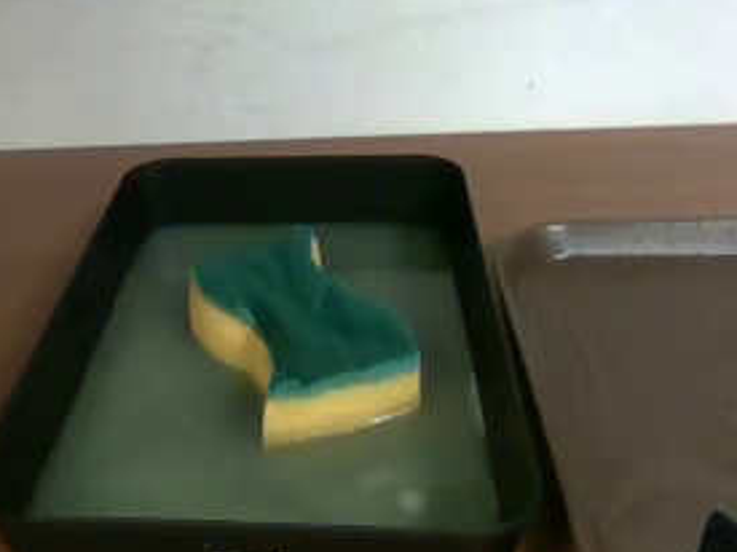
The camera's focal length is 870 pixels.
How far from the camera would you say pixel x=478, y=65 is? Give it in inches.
24 in
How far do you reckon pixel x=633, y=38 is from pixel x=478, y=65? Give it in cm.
10 cm
